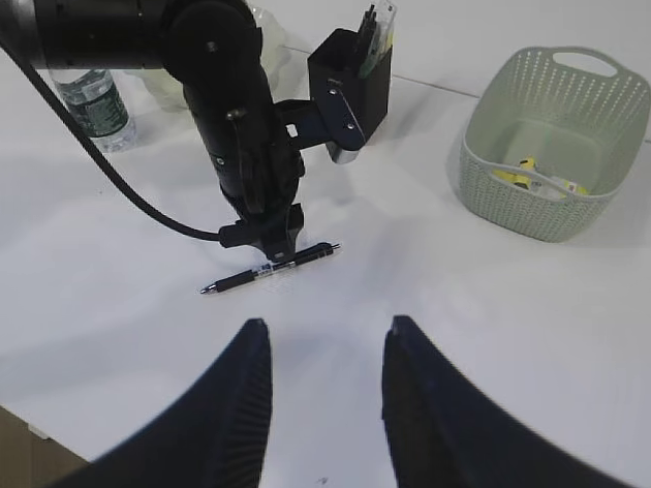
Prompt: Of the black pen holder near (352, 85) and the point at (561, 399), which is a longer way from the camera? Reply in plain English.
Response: The black pen holder near (352, 85), by depth.

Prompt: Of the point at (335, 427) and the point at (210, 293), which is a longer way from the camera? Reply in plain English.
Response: The point at (210, 293), by depth.

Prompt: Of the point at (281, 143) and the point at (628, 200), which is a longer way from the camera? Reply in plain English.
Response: The point at (628, 200), by depth.

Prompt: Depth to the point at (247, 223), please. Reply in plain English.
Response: I'd estimate 41.5 centimeters.

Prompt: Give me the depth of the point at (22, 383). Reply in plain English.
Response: About 46.6 centimeters.

